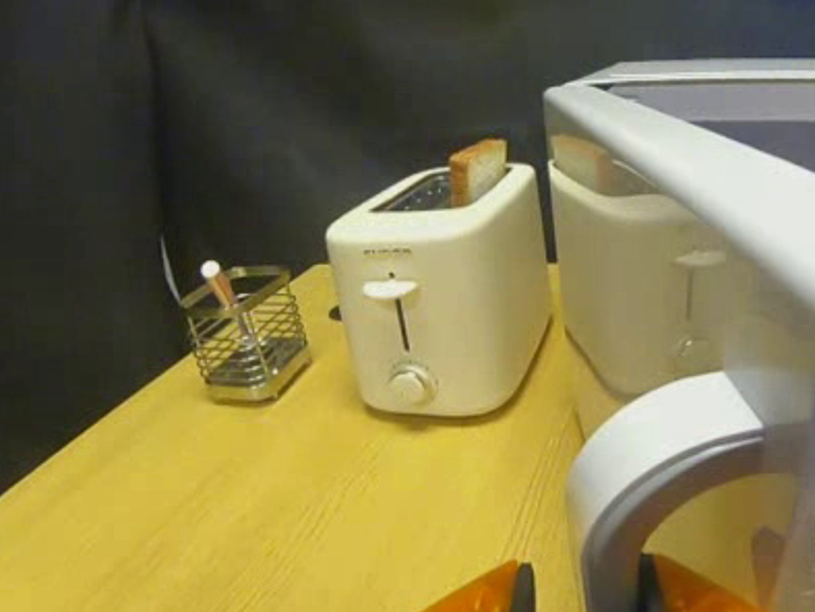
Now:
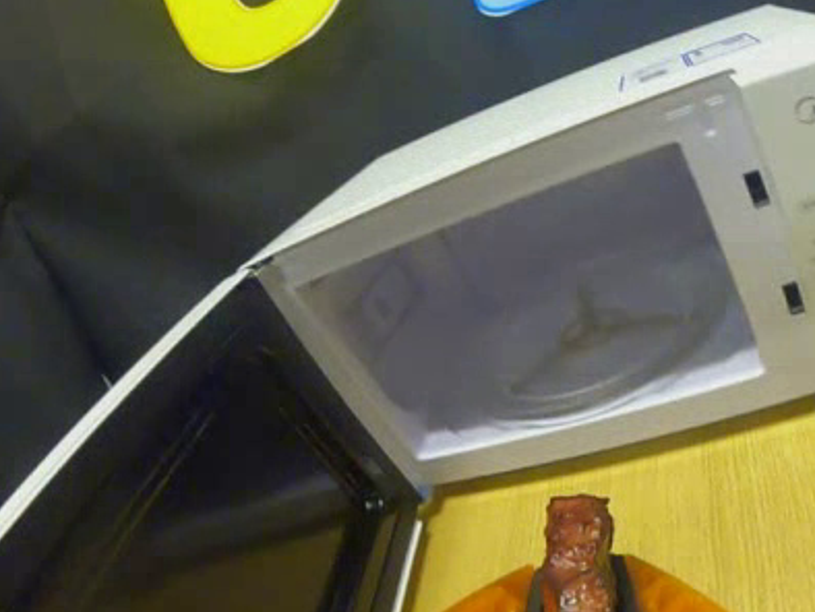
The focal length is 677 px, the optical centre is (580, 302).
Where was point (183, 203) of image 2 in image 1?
[349, 45]
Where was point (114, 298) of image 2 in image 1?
[209, 115]
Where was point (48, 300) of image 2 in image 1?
[140, 95]
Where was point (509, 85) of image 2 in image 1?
[745, 50]
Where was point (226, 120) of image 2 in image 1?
out of view
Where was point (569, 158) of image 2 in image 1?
out of view
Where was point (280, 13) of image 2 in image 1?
out of view
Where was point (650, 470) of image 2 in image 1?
out of view
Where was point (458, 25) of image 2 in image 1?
out of view
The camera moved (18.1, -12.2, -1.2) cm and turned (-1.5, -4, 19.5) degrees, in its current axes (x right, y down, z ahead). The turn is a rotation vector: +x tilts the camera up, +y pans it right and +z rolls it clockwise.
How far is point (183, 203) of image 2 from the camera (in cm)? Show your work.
Match in image 1: (349, 45)
Lens distortion: too large to triangulate
Estimated depth: about 80.9 cm
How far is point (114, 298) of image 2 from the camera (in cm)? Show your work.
Match in image 1: (209, 115)
Lens distortion: too large to triangulate
Estimated depth: about 87.1 cm
